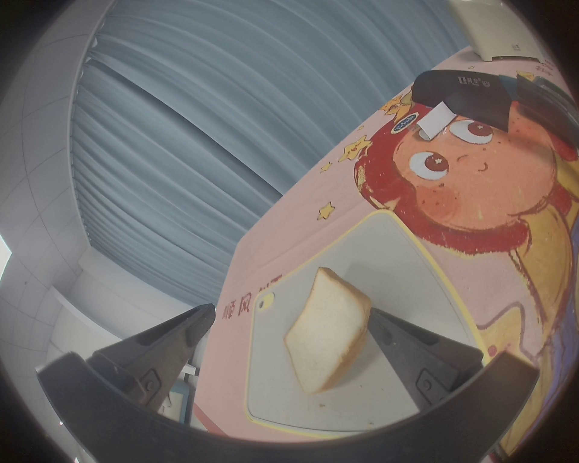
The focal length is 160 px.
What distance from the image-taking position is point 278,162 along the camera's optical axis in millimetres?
898

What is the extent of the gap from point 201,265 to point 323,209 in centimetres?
179.0

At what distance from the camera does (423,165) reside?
14.2 cm

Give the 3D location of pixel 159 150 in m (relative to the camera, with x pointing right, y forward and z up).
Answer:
(-0.876, 0.794, 0.549)

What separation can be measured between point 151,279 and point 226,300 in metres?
2.792

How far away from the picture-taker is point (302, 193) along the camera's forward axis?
1.255ft

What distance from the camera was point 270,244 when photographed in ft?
1.173

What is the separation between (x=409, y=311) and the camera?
89 millimetres

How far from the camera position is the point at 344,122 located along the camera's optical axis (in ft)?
2.356

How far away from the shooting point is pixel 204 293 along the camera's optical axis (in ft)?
7.032

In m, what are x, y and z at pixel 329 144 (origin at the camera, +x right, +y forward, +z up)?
(0.230, 0.808, 0.495)

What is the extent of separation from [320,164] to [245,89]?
70.4cm

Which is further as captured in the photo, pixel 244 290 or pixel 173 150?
pixel 173 150

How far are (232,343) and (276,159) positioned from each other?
90.7cm

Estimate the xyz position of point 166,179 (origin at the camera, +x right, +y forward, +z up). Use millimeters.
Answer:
(-906, 948, 385)

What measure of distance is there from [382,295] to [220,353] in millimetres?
336

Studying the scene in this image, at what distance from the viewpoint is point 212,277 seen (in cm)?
179.7

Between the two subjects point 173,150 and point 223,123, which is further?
point 173,150

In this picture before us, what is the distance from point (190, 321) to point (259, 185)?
97.6 centimetres

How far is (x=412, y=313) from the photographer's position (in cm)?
8.7

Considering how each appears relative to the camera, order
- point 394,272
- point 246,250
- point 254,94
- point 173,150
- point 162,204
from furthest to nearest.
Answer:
point 162,204 > point 173,150 > point 254,94 > point 246,250 > point 394,272

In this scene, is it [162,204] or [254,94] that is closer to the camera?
[254,94]

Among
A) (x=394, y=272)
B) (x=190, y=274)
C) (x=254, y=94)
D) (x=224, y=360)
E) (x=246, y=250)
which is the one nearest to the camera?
(x=394, y=272)
